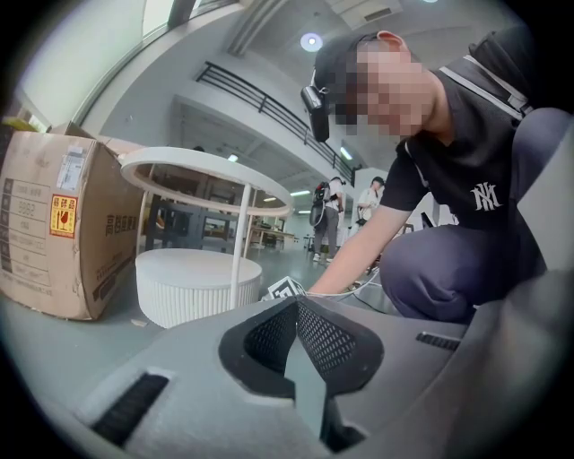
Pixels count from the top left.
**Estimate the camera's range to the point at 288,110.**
Approximately 323.1 centimeters.

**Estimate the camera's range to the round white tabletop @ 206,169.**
Approximately 19.3 centimeters.

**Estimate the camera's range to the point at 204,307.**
Approximately 27.4 centimeters.

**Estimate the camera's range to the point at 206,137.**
Approximately 315.1 centimeters.

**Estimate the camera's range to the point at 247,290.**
Approximately 38.5 centimeters.

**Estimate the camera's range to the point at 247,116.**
Approximately 233.9 centimeters.

